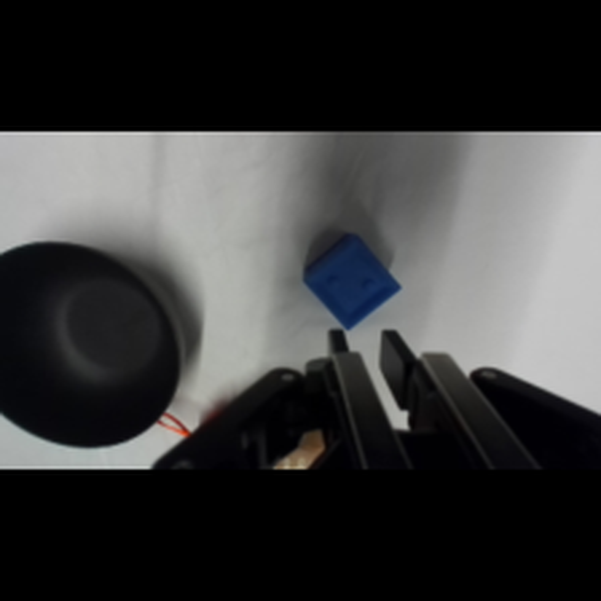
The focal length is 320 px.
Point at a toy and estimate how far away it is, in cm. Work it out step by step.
Position in the image: (350, 280)
Endpoints: (325, 303), (376, 259)
Size in the image = √((376 − 325)² + (303 − 259)²) = 67 px
Actual size ≈ 5.1 cm
Depth = focal length × actual size ÷ size in the image = 320 × 5.1 ÷ 67 = 24.4 cm
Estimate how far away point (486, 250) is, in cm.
29.5
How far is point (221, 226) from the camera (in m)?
0.291
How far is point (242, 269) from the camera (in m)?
0.300
